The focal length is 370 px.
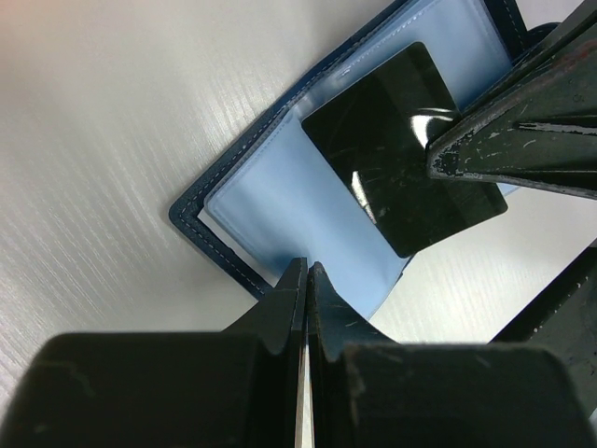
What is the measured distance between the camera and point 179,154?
131 mm

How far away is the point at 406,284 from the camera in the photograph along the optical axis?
19.2 centimetres

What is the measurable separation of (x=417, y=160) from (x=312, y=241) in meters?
0.054

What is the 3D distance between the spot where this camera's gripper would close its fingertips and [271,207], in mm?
30

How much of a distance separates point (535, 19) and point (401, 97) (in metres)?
0.138

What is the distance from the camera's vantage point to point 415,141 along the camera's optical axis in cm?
14.5

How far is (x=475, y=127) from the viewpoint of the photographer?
132 mm

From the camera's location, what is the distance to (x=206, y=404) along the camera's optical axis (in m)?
0.030

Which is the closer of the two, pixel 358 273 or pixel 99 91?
pixel 99 91

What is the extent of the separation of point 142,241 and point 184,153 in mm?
35

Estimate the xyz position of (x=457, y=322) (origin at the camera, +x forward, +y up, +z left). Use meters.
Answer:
(0.215, -0.058, -0.091)

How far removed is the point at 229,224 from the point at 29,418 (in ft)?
0.351

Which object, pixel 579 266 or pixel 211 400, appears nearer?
pixel 211 400

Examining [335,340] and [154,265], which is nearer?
[335,340]

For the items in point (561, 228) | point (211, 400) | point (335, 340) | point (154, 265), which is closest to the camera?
point (211, 400)

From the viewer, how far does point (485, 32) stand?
14.1 cm

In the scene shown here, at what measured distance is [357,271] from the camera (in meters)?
0.160

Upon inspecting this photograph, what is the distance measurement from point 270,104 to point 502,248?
0.170 m

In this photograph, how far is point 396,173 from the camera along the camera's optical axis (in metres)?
0.149

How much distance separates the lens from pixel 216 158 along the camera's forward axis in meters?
0.137

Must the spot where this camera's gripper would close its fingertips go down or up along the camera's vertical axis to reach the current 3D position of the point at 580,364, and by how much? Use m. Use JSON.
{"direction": "down", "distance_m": 0.089}

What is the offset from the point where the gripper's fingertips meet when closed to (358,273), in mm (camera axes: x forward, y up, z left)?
(11, -3, -23)

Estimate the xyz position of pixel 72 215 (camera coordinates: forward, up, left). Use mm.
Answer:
(119, 3, 76)

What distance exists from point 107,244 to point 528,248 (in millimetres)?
243

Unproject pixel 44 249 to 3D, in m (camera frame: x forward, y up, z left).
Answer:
(0.116, -0.008, 0.084)

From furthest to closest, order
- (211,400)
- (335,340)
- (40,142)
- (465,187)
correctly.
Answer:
1. (465,187)
2. (40,142)
3. (335,340)
4. (211,400)

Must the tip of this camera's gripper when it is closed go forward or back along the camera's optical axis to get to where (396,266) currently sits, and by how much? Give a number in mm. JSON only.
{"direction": "forward", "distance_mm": 20}
